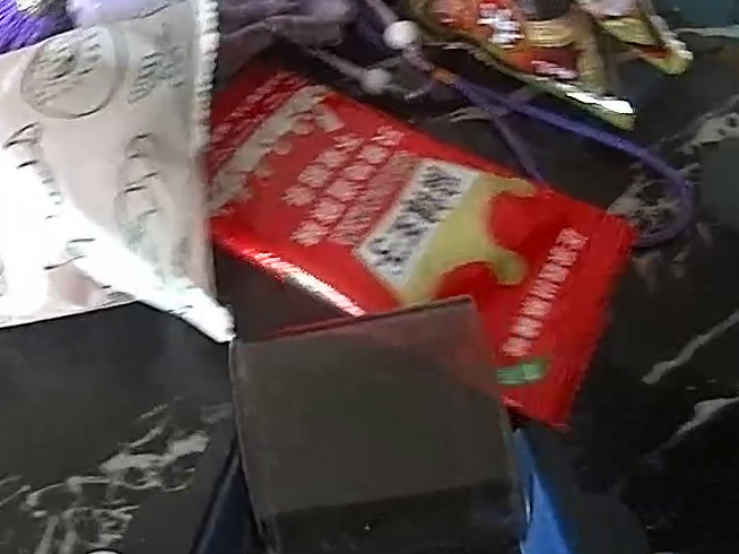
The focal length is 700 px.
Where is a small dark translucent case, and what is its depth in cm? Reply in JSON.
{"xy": [371, 426], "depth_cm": 9.5}
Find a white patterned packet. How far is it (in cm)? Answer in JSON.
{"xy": [44, 176], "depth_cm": 11.6}
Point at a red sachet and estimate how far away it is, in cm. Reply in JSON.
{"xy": [346, 202], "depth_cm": 16.3}
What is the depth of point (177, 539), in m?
0.080
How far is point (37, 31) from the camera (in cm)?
17.6
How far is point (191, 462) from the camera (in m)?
0.138
